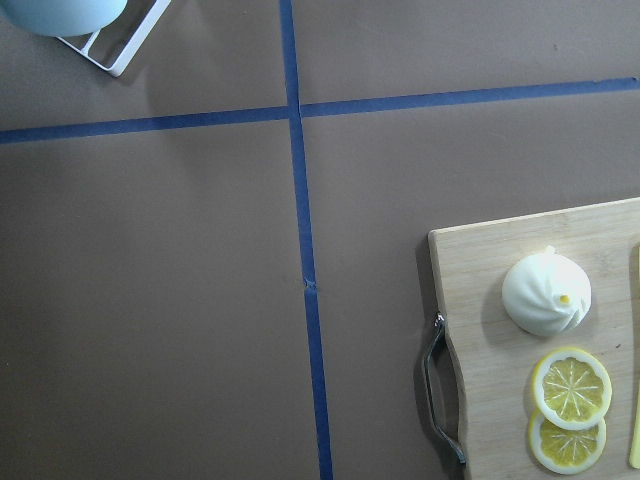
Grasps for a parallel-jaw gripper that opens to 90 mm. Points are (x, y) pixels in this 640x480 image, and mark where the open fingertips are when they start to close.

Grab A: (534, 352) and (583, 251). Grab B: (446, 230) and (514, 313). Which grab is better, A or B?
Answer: A

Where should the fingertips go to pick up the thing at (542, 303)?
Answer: [[526, 346], [551, 239]]

